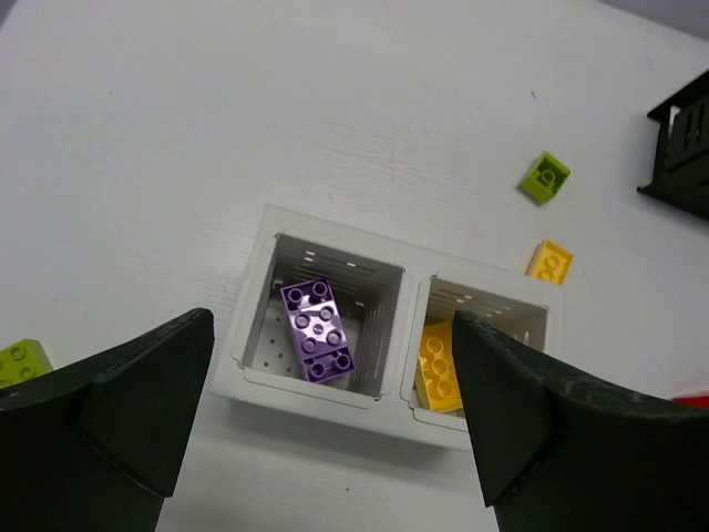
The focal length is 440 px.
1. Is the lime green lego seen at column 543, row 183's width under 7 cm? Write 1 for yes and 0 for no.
1
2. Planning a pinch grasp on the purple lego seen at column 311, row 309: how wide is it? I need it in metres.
0.032 m
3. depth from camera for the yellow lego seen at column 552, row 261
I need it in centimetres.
41.1 cm
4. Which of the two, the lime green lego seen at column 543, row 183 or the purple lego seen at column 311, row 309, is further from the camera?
the lime green lego
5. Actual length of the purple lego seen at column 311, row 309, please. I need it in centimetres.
6.4 cm
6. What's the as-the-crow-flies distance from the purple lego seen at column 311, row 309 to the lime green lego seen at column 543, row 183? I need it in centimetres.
27.6 cm
